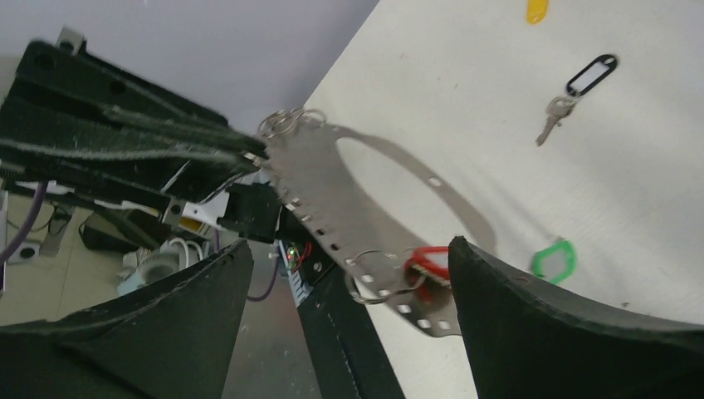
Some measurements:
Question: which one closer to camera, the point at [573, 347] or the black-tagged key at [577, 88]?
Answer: point at [573, 347]

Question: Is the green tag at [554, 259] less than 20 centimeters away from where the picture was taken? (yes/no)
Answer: no

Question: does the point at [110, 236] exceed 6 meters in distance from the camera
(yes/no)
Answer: no

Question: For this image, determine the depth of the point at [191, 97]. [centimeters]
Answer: 72.5

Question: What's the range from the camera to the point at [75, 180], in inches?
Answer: 7.6

